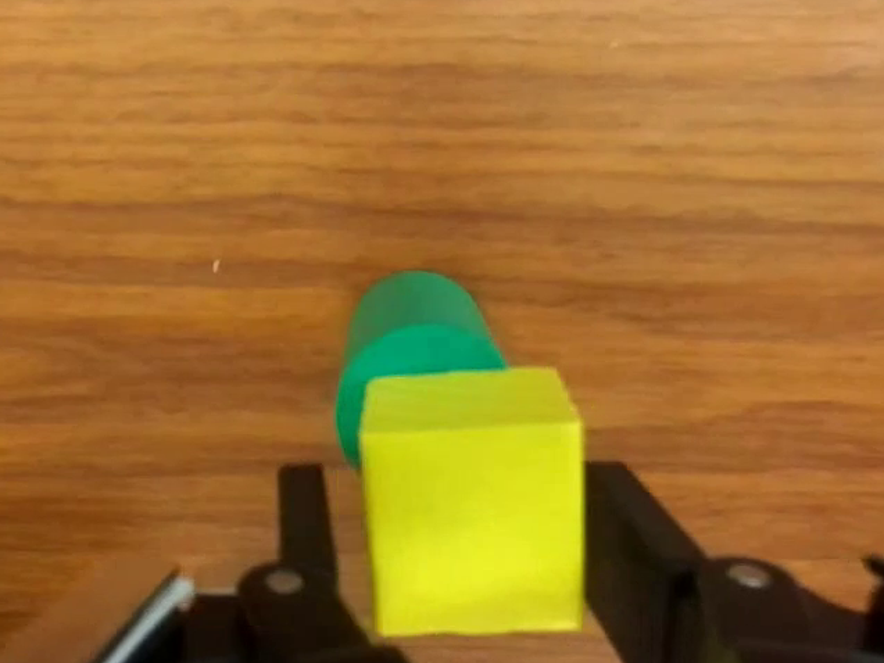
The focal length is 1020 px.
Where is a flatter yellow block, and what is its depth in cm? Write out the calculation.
Position in the image: (469, 433)
Edge pixels: (469, 372), (479, 633)
Size in the image = sqrt((479 - 469)^2 + (633 - 372)^2) = 261 px
Real size ≈ 3.9 cm
Depth = focal length * real size / size in the image = 1020 * 3.9 / 261 = 15.2 cm
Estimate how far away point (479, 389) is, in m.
0.155
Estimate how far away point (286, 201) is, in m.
0.220
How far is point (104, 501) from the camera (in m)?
0.242
